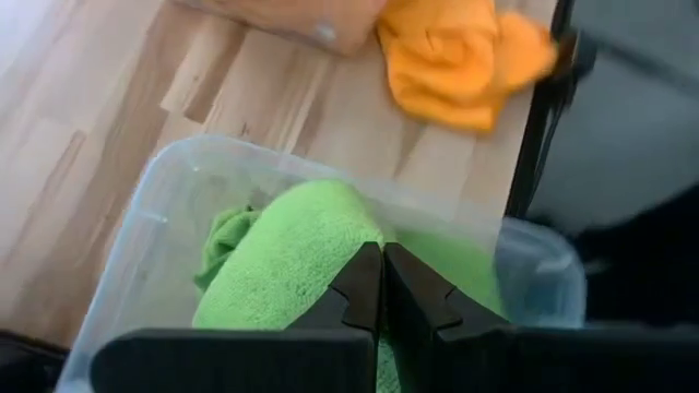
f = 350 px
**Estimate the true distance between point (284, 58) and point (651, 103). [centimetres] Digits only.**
180.6

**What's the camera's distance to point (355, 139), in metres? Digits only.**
0.362

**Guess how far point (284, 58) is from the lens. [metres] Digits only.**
0.363

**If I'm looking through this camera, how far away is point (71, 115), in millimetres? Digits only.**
321

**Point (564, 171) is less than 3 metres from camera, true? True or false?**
true

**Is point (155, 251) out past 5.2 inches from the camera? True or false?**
true

